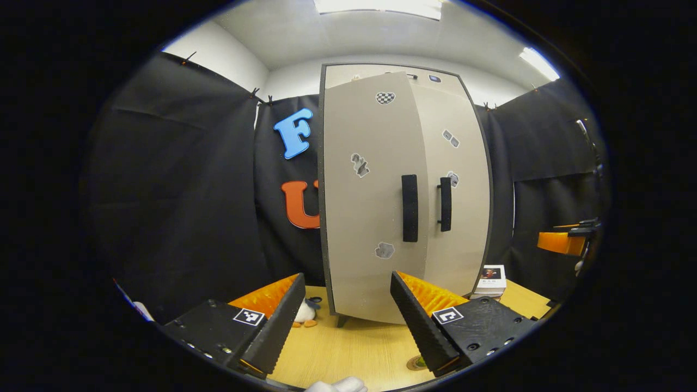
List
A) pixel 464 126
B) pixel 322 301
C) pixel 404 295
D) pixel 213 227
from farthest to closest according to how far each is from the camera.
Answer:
pixel 322 301, pixel 213 227, pixel 464 126, pixel 404 295

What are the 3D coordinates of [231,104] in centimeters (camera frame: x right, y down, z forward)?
(-61.2, -56.7, 63.2)

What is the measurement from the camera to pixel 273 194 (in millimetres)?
958

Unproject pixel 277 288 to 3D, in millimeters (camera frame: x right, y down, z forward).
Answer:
(-51, 75, 105)

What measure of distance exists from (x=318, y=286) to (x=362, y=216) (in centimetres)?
89.8

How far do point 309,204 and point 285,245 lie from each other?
1.076 ft

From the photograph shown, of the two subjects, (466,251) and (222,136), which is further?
(222,136)

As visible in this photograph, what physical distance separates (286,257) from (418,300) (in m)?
1.046

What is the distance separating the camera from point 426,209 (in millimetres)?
324

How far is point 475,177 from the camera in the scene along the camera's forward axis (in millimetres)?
369

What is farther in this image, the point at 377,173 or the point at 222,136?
the point at 222,136

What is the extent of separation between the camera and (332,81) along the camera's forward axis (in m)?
0.412

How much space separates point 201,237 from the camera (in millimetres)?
543

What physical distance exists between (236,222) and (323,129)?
0.700 meters

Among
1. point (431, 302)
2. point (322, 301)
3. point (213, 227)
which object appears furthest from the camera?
point (322, 301)

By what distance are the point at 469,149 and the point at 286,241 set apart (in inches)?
40.16

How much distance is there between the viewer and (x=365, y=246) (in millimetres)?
390

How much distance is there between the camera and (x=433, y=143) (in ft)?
1.091

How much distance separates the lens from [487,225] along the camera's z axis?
39.1cm

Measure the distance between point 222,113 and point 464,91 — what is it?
105.2cm

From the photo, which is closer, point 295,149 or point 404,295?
point 404,295

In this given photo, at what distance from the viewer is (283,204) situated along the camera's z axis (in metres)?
0.963

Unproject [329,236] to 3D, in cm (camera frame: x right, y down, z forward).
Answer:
(-4.5, 10.8, 42.7)
